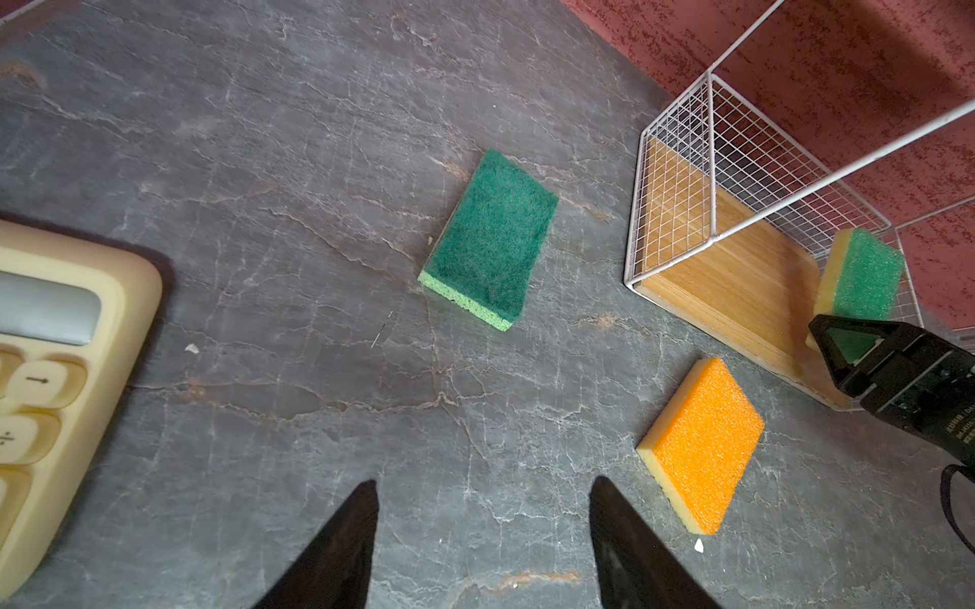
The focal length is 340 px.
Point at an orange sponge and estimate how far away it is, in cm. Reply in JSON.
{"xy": [695, 449], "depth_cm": 25.5}
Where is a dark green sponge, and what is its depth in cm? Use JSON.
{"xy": [489, 244], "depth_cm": 23.8}
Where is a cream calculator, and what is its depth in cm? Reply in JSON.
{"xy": [79, 290], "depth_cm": 14.4}
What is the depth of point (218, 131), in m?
0.209
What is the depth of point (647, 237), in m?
0.315
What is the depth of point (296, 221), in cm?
21.1
